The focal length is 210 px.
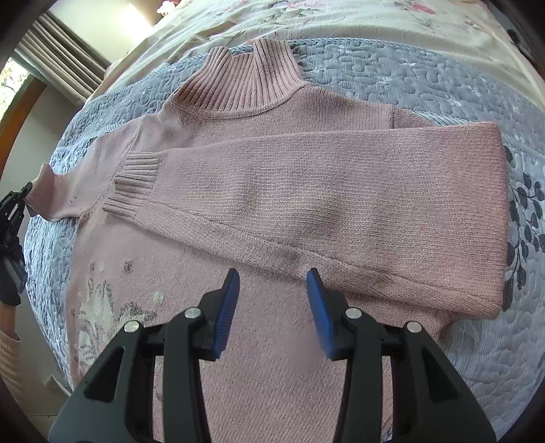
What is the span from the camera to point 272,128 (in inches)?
7.78

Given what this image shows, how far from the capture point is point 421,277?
114 millimetres

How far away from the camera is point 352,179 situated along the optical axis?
152mm

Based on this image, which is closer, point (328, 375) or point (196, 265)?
point (328, 375)

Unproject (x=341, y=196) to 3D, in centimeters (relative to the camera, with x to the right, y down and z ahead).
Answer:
(5.2, -2.0, 15.2)

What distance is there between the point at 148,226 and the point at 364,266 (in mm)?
207

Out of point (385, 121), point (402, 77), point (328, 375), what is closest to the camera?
point (328, 375)

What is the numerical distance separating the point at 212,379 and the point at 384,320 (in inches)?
5.61

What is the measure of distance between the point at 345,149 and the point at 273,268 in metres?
0.11

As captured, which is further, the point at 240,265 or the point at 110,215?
the point at 110,215

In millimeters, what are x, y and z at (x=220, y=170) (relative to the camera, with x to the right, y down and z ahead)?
(-51, -51, 194)

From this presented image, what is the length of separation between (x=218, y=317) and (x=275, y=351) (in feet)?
0.26

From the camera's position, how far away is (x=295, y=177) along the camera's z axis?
16.8cm

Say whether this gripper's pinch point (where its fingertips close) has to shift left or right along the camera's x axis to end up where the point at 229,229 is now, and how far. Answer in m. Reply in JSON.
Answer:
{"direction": "left", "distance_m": 0.038}

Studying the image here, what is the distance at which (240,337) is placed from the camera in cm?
14.2

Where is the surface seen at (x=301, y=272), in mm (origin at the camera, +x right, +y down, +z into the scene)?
(20, 35, 146)

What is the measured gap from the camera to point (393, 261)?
0.412 ft

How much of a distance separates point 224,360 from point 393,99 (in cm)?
30.1

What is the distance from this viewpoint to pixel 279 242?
0.510 ft

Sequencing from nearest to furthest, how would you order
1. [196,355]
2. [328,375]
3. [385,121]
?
[196,355]
[328,375]
[385,121]

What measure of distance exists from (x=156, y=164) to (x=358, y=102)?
0.781 feet

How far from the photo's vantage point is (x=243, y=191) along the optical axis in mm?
178

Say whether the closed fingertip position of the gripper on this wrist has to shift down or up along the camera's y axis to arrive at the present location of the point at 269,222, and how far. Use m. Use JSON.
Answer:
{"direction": "up", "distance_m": 0.038}

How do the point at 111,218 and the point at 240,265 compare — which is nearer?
the point at 240,265

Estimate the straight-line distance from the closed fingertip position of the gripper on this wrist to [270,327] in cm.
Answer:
4.1

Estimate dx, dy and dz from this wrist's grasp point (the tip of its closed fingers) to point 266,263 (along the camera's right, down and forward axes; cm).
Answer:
(-0.6, -0.7, 2.4)

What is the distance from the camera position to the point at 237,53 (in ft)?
0.86
